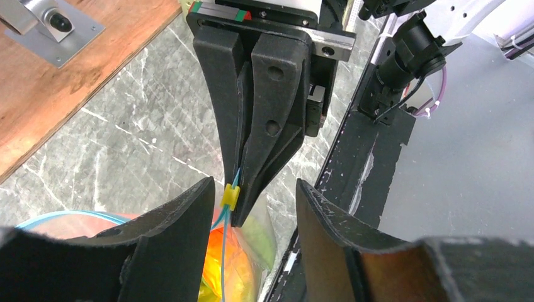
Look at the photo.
[INFO] the slider near (230, 197) lateral side: Left.
